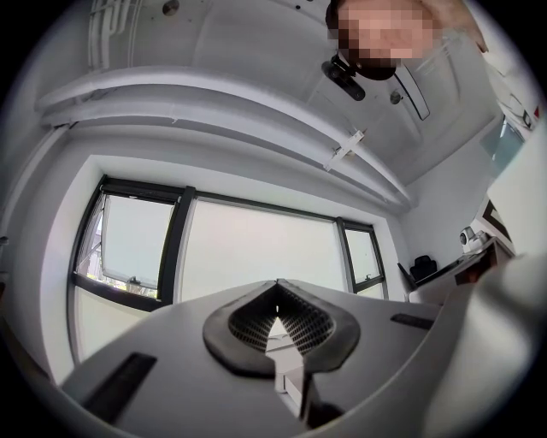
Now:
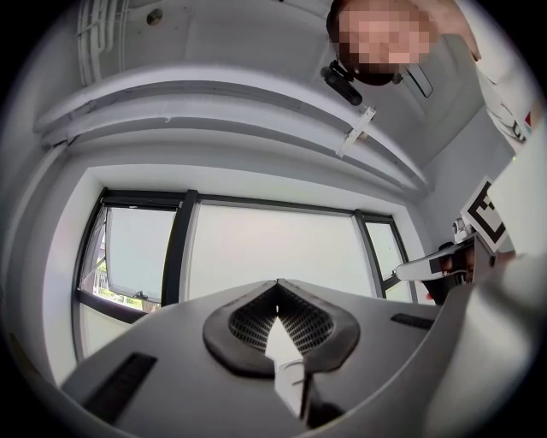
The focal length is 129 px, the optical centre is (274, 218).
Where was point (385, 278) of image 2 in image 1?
[358, 281]
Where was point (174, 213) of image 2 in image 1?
[173, 206]
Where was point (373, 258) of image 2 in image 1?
[348, 263]
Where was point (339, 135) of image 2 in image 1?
[328, 152]
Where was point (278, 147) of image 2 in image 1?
[272, 156]
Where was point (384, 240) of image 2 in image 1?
[361, 247]
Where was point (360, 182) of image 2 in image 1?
[344, 193]
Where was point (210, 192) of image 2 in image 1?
[207, 190]
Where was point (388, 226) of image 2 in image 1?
[367, 234]
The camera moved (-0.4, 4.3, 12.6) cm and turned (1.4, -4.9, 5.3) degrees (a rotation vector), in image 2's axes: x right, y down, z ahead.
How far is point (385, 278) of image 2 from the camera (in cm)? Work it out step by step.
Same point in image 1: (358, 281)
Lens distortion: too large to triangulate
Estimated depth: about 110.0 cm
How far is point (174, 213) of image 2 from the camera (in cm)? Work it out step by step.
Same point in image 1: (173, 206)
Lens distortion: too large to triangulate
Estimated depth: about 79.0 cm
